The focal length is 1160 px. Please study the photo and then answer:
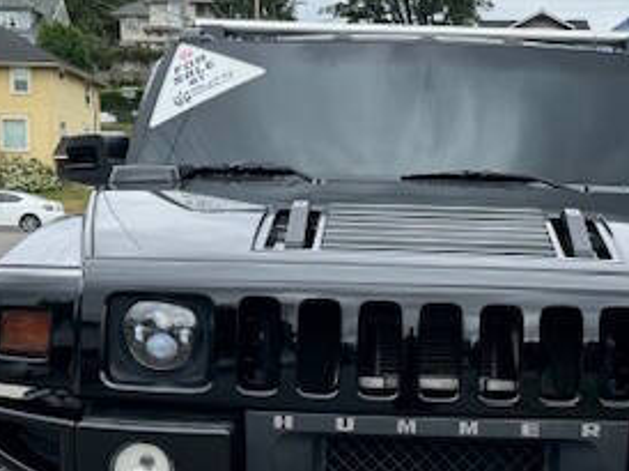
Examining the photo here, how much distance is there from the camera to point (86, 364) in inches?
101

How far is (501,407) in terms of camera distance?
2.47m

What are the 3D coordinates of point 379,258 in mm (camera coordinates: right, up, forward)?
(148, -52, 2612)

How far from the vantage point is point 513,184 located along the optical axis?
3658 mm

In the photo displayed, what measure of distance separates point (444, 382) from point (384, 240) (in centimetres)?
43

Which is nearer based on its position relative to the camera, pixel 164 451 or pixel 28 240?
pixel 164 451

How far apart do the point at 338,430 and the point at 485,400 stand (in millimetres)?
324

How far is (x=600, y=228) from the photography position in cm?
294

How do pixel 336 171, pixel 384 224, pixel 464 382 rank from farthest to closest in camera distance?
1. pixel 336 171
2. pixel 384 224
3. pixel 464 382

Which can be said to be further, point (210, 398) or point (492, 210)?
point (492, 210)

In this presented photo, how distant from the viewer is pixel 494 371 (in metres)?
2.52

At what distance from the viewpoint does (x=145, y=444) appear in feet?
8.19

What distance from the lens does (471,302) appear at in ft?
8.12

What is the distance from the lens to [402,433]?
8.12ft

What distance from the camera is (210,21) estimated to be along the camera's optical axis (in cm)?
446

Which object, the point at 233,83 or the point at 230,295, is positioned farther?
the point at 233,83

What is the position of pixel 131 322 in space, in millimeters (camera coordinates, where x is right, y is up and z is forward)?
(-398, -193, 2579)

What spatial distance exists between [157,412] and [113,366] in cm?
14

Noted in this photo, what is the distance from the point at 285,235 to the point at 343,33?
1.62 meters

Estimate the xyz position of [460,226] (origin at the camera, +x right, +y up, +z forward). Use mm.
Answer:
(373, 24, 2953)

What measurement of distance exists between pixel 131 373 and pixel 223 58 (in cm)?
184

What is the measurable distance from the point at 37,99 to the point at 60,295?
56.2m

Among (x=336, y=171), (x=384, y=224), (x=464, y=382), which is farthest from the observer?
(x=336, y=171)
